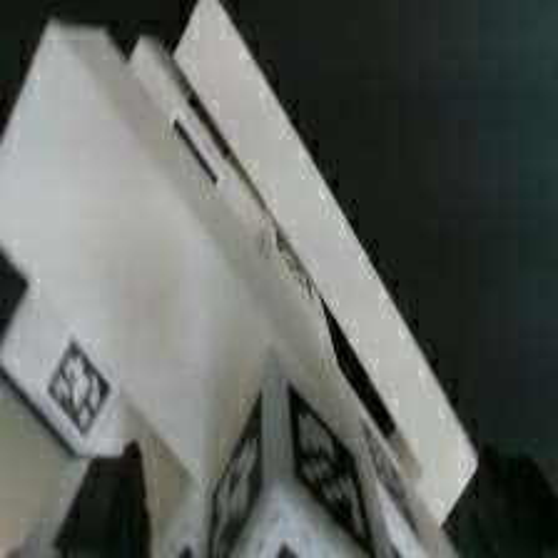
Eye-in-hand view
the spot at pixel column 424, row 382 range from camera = 17.9 centimetres.
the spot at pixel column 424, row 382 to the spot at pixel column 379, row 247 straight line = 4.3 centimetres.
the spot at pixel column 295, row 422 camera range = 8.1 centimetres.
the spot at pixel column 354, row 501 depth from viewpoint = 8.0 centimetres.
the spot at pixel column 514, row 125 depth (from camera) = 19.2 centimetres.
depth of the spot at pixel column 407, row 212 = 19.5 centimetres.
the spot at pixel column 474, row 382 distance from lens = 21.3 centimetres.
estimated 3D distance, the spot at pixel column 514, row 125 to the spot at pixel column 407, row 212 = 5.6 centimetres.
